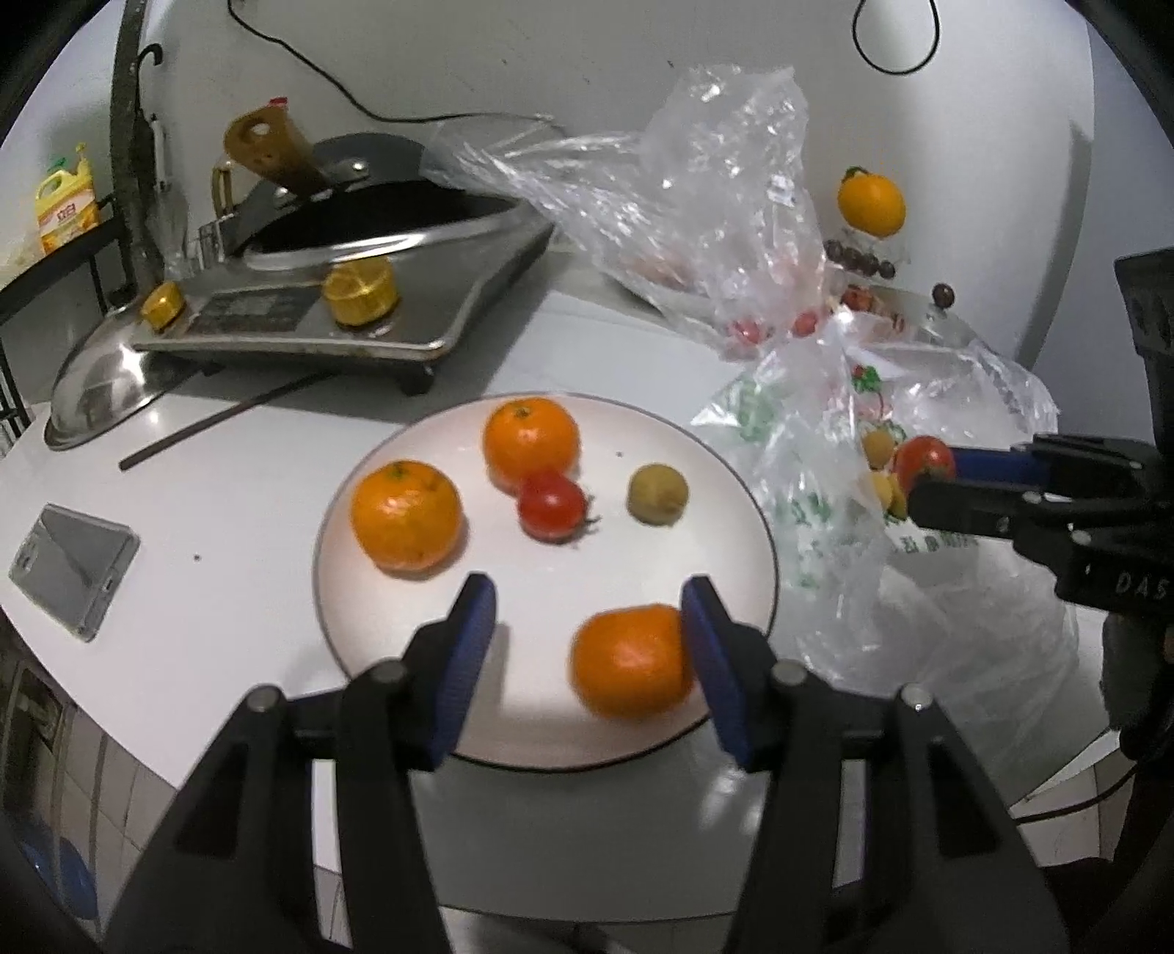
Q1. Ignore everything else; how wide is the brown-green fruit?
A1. 27mm.

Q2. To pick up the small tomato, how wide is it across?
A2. 29mm.

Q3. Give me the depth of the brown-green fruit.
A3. 188mm.

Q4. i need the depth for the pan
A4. 294mm.

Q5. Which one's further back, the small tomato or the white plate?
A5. The small tomato.

